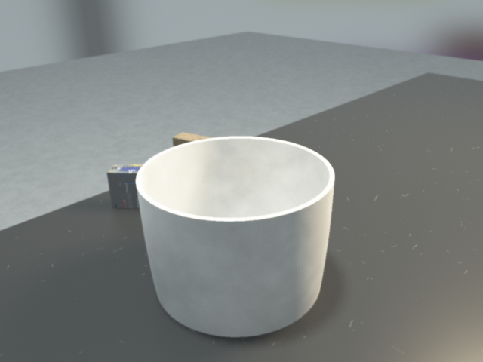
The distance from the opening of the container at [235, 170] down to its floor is 8.8 centimeters.
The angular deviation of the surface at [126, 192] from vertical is 0 degrees.
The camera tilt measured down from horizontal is 26 degrees.
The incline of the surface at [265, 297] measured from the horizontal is 86 degrees.
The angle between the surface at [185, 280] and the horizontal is 88 degrees.
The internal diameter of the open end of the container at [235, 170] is 13.1 centimeters.
